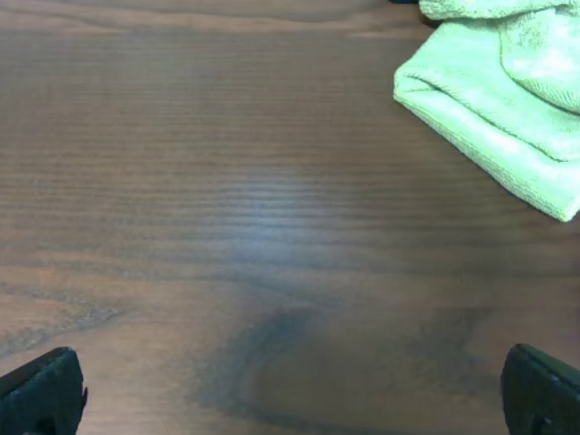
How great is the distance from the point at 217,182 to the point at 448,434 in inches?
5.94

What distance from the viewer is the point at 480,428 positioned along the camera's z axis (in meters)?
0.17

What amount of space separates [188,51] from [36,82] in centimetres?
8.9

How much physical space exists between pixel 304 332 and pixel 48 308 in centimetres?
11.0

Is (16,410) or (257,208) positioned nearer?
(16,410)

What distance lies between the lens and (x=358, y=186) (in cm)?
22.3

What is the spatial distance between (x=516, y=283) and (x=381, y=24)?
0.607 feet

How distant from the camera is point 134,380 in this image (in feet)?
0.56

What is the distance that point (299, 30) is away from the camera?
11.05 inches

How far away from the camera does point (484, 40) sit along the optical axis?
0.851 ft

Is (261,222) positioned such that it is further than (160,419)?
Yes

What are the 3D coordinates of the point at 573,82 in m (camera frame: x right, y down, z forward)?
(0.153, -0.073, 0.234)

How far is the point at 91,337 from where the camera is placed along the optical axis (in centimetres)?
17.9

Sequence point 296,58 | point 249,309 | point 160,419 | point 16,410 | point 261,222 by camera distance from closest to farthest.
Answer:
1. point 16,410
2. point 160,419
3. point 249,309
4. point 261,222
5. point 296,58

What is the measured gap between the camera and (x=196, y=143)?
23.1 centimetres

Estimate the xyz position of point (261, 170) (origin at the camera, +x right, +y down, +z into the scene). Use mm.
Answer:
(-15, -24, 225)

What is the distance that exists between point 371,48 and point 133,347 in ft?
0.72

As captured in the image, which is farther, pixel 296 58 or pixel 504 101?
pixel 296 58

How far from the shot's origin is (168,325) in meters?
0.18

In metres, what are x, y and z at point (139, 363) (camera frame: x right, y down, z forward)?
(-0.061, 0.059, 0.175)

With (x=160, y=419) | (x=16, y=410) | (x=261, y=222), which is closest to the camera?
(x=16, y=410)

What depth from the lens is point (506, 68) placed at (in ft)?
0.81

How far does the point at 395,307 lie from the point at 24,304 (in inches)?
6.35
